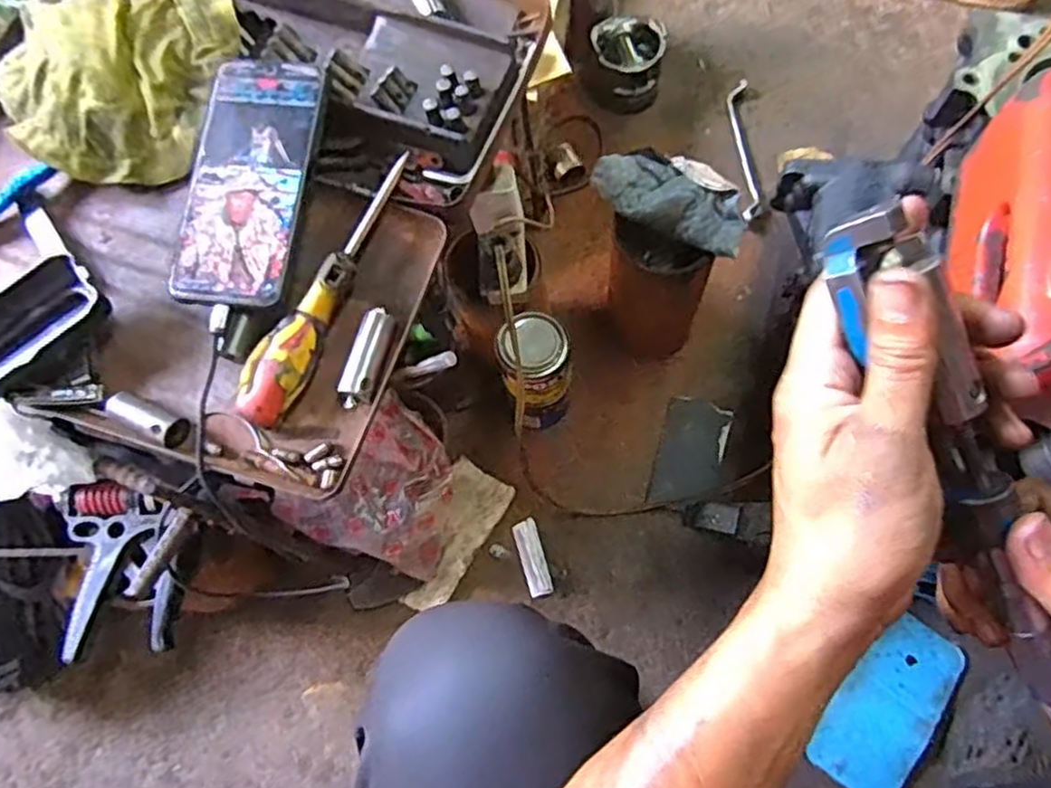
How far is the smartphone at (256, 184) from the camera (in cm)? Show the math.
Edge pixels: (278, 61), (222, 305)
True span parallel to the image plane ≈ 16.2 cm
Apparent span = √((278 - 222)² + (305 - 61)²) = 250 px
Focal length ≈ 710 px
Depth = focal length · true span / apparent span = 710 · 16.2 / 250 = 46.0 cm
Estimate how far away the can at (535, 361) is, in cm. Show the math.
Edge pixels: (523, 311), (553, 425)
True span parallel to the image plane ≈ 12.5 cm
Apparent span = √((553 - 523)² + (425 - 311)²) = 118 px
Depth = focal length · true span / apparent span = 710 · 12.5 / 118 = 75.2 cm
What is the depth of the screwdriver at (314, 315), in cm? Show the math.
Edge pixels: (410, 157), (239, 414)
True span parallel to the image plane ≈ 20.0 cm
Apparent span = √((410 - 239)² + (414 - 157)²) = 309 px
Depth = focal length · true span / apparent span = 710 · 20.0 / 309 = 46.0 cm
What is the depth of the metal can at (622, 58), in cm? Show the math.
Edge pixels: (626, 15), (626, 114)
True span parallel to the image plane ≈ 13.1 cm
Apparent span = 114 - 15 = 99 px
Depth = focal length · true span / apparent span = 710 · 13.1 / 99 = 93.9 cm
